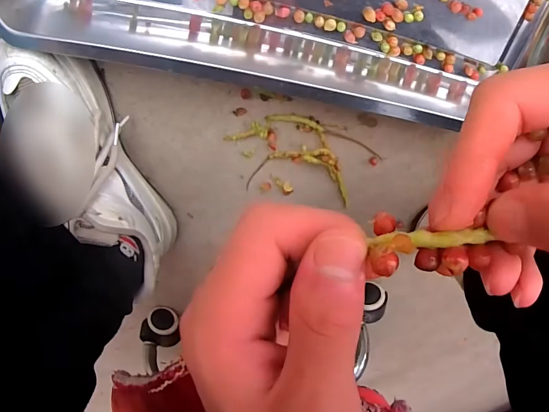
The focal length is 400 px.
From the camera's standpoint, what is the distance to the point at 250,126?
347mm

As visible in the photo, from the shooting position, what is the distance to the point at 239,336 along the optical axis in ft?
0.36

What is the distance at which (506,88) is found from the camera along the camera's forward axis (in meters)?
0.09

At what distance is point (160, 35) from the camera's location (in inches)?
11.55

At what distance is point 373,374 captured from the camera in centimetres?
80.6

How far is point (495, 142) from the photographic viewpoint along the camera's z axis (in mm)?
95

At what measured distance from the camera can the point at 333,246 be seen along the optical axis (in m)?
0.11

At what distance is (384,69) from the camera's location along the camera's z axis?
0.31m
